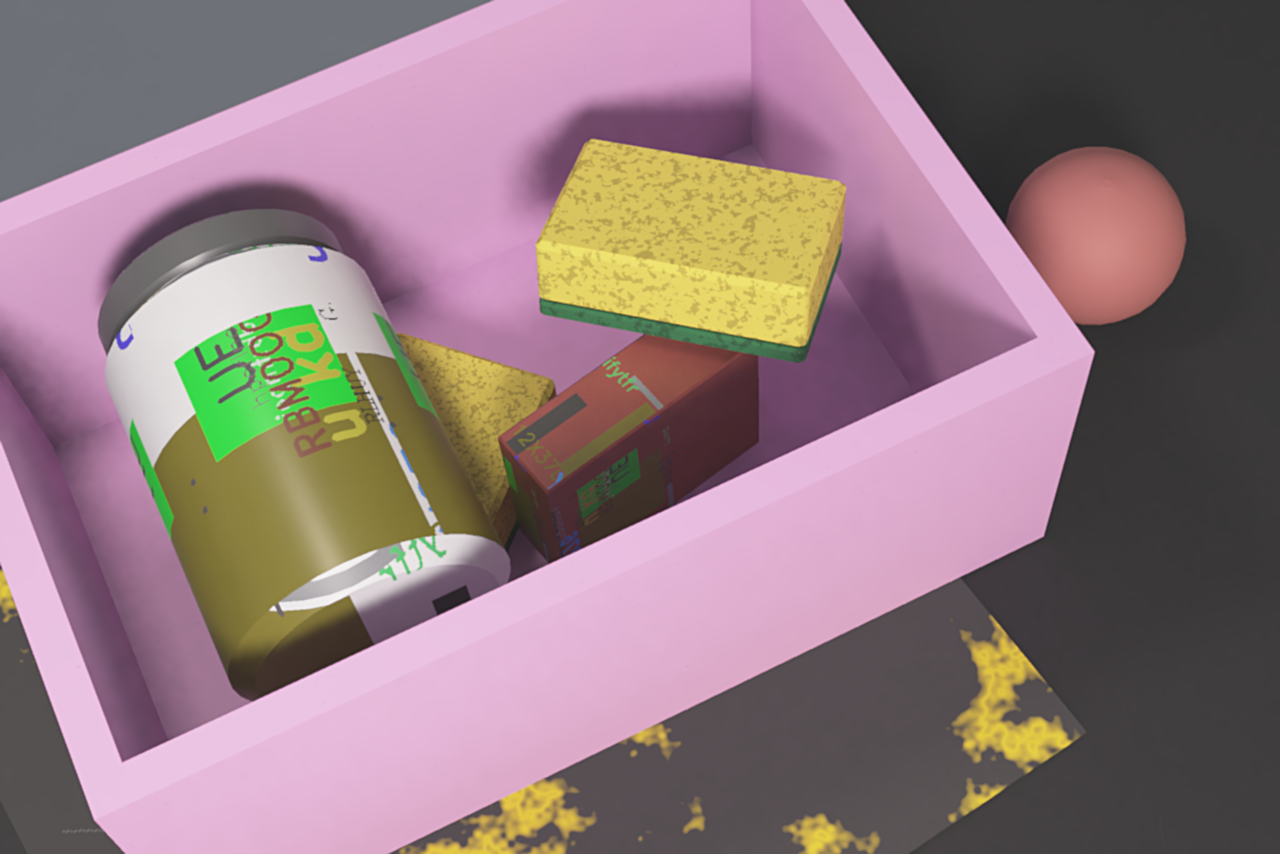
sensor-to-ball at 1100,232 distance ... 67 centimeters
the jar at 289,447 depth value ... 57 centimeters
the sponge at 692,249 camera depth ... 61 centimeters
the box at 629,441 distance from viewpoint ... 63 centimeters
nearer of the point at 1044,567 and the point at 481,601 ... the point at 481,601
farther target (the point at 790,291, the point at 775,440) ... the point at 775,440
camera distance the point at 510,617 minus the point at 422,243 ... -17 centimeters
